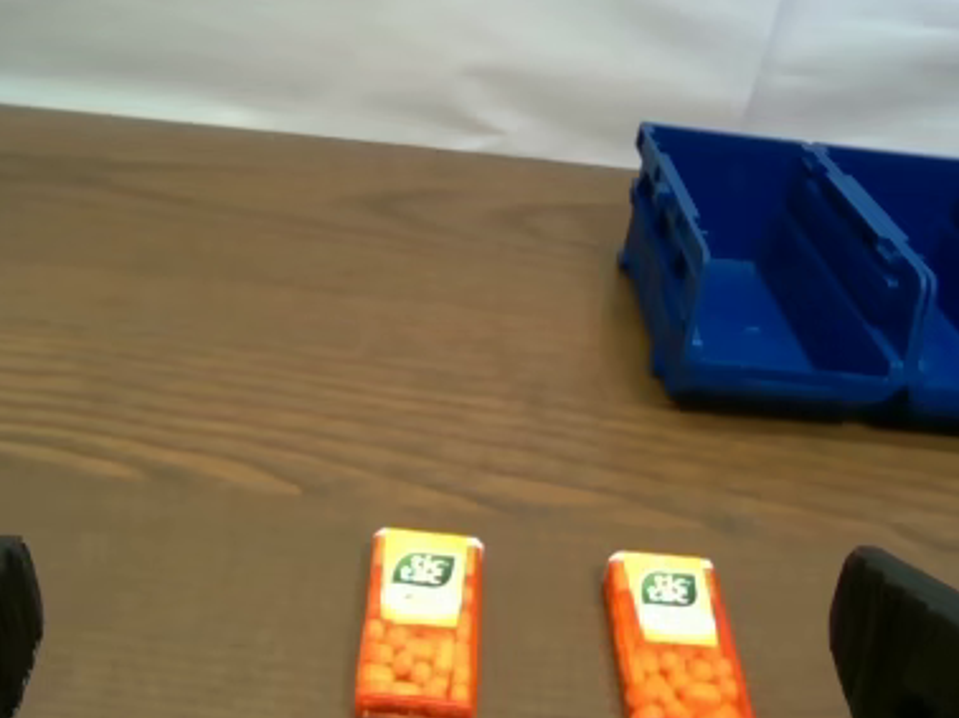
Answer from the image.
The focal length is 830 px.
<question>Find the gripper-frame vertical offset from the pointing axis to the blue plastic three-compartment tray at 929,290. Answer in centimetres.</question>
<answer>Move 7.8 centimetres down.</answer>
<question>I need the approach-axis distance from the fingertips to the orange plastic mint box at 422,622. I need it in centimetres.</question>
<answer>11.6 centimetres ahead.</answer>
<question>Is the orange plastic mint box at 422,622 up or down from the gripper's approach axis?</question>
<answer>It's down in the gripper's frame.</answer>
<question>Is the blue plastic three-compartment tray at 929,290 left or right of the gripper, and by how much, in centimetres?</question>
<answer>Best guess: 19.7 centimetres to the right.</answer>
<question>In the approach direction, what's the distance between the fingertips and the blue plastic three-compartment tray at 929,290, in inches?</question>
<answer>9.7 inches in the pointing direction.</answer>
